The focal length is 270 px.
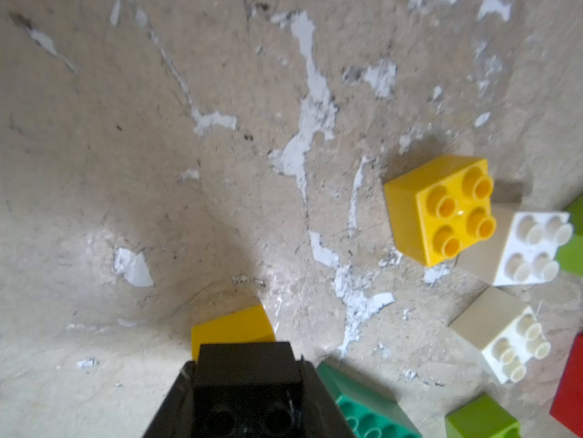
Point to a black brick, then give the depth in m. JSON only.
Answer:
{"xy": [246, 384], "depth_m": 0.076}

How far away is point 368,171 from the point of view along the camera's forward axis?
0.123 metres

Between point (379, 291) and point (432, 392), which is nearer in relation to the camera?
point (379, 291)

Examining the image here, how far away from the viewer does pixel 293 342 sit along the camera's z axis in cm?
13.2

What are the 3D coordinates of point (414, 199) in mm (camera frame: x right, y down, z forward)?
(45, -7, 111)

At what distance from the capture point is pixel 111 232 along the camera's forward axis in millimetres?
91

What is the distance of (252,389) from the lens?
7.6cm

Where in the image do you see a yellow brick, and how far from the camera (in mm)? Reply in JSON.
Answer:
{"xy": [230, 327], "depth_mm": 110}

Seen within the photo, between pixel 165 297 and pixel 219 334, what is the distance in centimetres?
2.6

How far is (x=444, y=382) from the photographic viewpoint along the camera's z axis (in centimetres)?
17.9

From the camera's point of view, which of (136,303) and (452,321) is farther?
(452,321)

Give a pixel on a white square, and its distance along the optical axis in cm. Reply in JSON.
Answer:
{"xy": [527, 246], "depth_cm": 13.9}

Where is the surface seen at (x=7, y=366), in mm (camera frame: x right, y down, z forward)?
(-108, 53, 89)

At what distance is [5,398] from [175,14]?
0.147 meters

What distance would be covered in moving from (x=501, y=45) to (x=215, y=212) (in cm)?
13.5

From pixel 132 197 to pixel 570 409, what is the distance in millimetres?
303

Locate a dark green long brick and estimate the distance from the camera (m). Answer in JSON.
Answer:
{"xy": [372, 419], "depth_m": 0.135}

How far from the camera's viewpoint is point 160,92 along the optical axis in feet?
0.285

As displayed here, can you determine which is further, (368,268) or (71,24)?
(368,268)

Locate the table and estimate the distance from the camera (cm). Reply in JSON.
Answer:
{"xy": [30, 193], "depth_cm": 7.9}

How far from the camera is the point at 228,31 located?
9.0 cm

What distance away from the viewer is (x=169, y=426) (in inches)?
2.44
